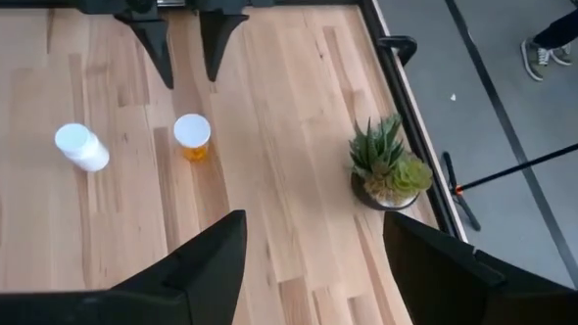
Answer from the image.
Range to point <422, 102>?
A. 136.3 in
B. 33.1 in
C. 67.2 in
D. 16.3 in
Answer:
C
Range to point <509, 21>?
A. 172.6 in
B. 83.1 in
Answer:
B
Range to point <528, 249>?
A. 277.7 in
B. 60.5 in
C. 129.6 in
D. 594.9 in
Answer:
B
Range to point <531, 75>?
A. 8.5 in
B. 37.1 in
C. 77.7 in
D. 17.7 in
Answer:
C
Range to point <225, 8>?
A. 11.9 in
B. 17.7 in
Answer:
A
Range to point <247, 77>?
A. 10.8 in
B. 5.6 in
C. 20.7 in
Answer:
C
